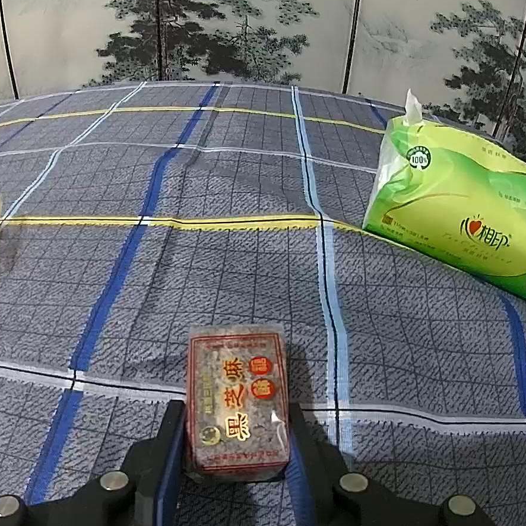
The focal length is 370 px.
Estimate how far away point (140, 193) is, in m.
0.22
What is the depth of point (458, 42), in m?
0.62
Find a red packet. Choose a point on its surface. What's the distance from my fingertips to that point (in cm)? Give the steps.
Where the fingertips would meet: pixel (234, 417), depth: about 12.9 cm
Red packet: pixel (237, 392), depth: about 11.1 cm
Forward = object depth - fingertip depth = 11.1 - 12.9 = -1.8 cm
Right of the fingertips: about 0.1 cm
Down from the fingertips: about -1.3 cm
Straight-line distance = sqrt(forward^2 + right^2 + down^2) = sqrt((-1.8)^2 + 0.1^2 + (-1.3)^2) = 2.2 cm
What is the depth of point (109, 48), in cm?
72.3
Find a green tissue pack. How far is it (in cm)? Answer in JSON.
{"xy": [451, 196], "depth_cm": 16.1}
